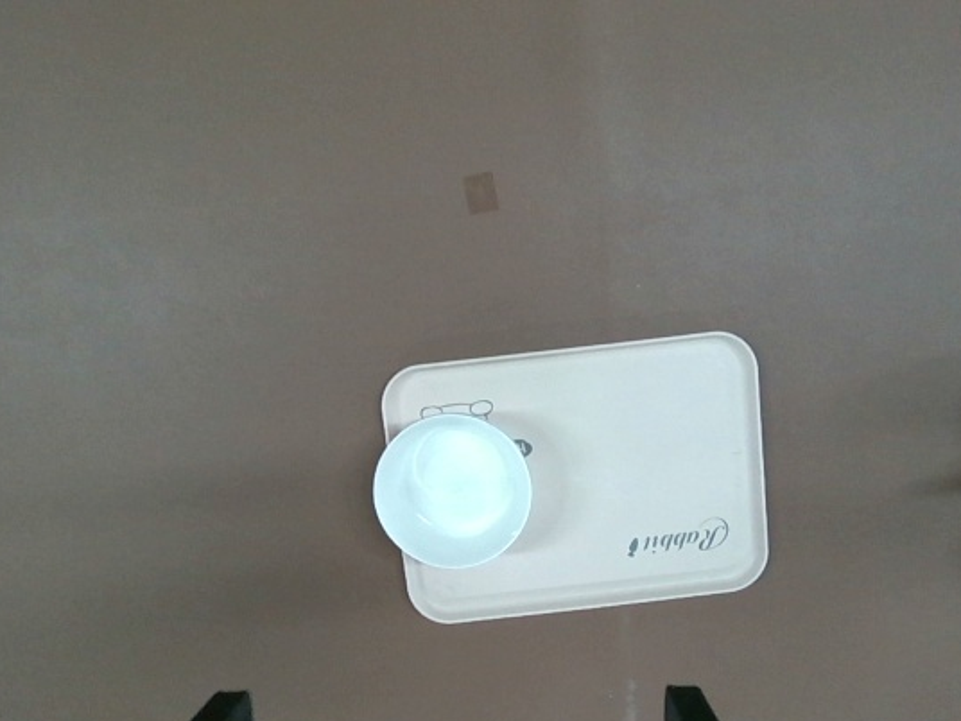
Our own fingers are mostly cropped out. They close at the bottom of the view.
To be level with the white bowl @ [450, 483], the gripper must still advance 40 centimetres.
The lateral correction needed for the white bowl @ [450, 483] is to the left.
